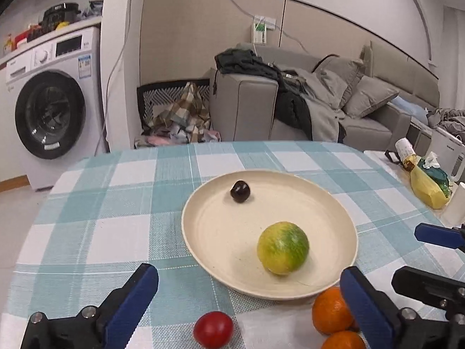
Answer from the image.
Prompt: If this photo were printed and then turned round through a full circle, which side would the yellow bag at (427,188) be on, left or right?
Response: right

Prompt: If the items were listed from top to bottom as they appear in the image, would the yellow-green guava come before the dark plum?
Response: no

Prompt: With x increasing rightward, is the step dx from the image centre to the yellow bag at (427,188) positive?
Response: yes

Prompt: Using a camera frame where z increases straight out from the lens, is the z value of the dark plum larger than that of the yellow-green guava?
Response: yes

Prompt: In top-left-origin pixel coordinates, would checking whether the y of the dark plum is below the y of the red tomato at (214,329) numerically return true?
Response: yes

